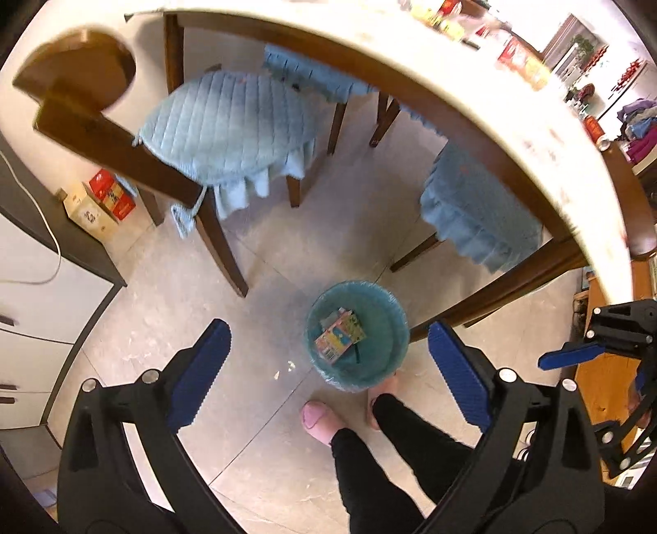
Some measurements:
From the viewpoint of this photo, point [547, 252] is 305 millimetres away.
Point [293, 212] lies at a distance from point [276, 133] of about 442 millimetres.
In camera coordinates, point [183, 146] has a depth of 438 millimetres.
The estimated depth of point [283, 340] from the camera is 766 millimetres.
The segment joining point [342, 164] and point [547, 252] has a length of 885 millimetres.
Measured point to point, point [283, 340] and point [183, 146] are 620 millimetres apart.
